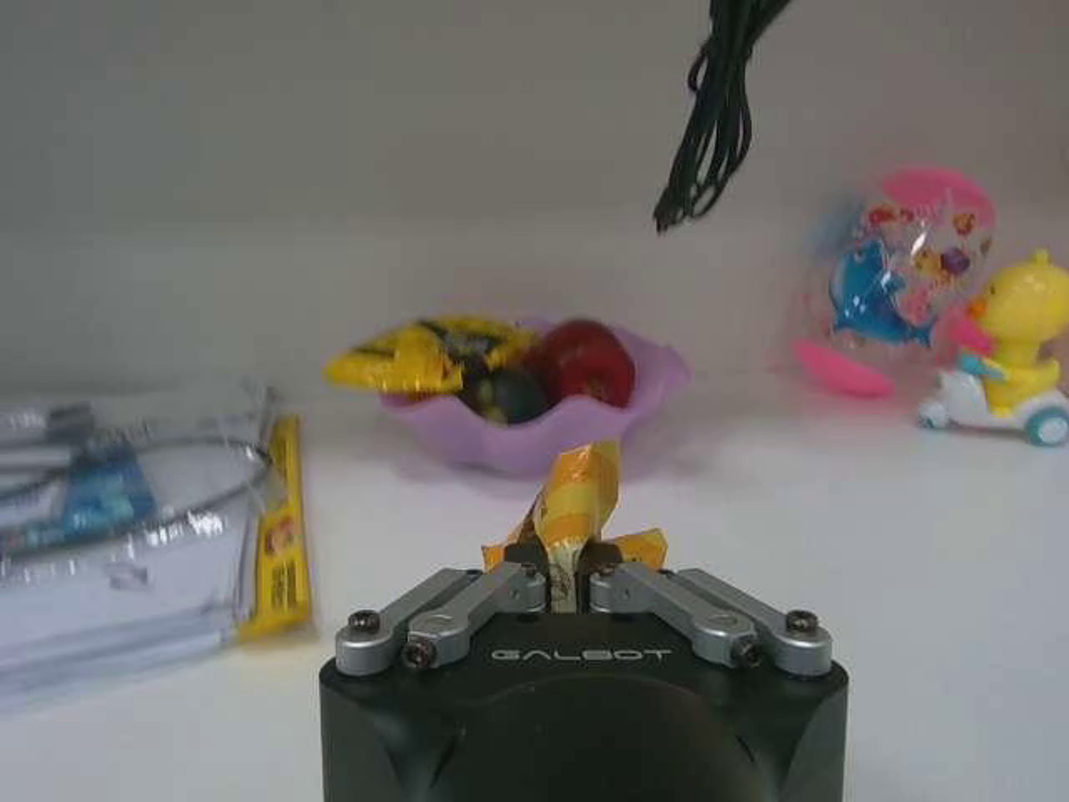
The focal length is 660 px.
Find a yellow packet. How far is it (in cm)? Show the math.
Location: (425, 355)
Endpoints: (329, 364), (529, 348)
Size in the image = √((529 − 329)² + (364 − 348)²) = 201 px
Actual size ≈ 12.5 cm
Depth = focal length × actual size ÷ size in the image = 660 × 12.5 ÷ 201 = 41.0 cm
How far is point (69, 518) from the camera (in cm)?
31.0
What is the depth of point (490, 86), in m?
0.479
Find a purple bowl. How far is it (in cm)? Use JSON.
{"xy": [446, 426], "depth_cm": 37.2}
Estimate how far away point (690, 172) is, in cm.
29.4
